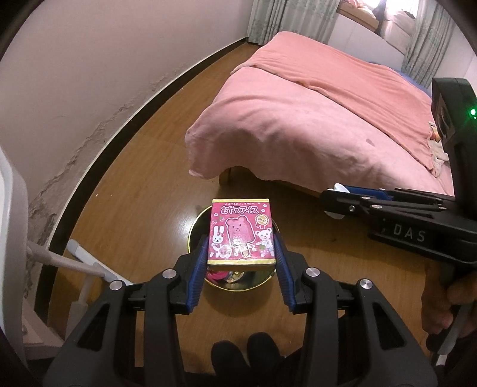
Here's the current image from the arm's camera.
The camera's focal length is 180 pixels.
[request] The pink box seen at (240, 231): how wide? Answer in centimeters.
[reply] That'd be about 4.1 cm.
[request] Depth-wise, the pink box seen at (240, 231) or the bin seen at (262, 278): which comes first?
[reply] It looks like the pink box is nearer.
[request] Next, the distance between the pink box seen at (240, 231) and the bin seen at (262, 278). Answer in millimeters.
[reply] roughly 392 mm
